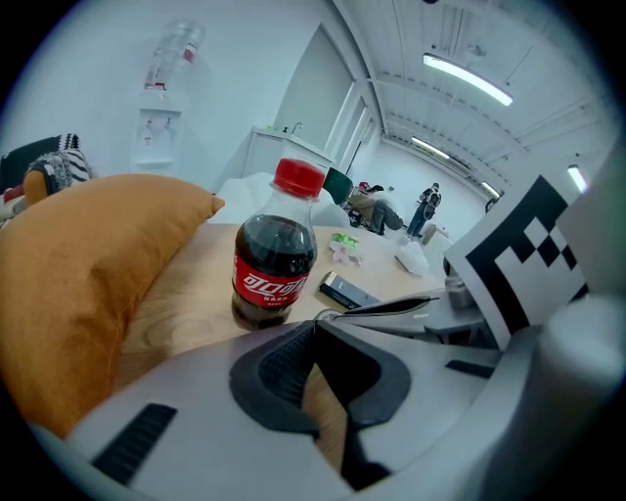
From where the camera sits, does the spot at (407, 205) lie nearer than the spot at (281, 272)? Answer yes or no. No.
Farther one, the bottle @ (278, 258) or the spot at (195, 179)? spot at (195, 179)
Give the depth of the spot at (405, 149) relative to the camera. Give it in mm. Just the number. 3722
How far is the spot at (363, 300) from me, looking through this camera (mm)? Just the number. 216
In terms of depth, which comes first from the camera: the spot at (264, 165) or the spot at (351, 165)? spot at (264, 165)
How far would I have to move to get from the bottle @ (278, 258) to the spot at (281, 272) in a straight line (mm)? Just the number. 9
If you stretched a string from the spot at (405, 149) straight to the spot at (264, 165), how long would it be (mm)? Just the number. 4886
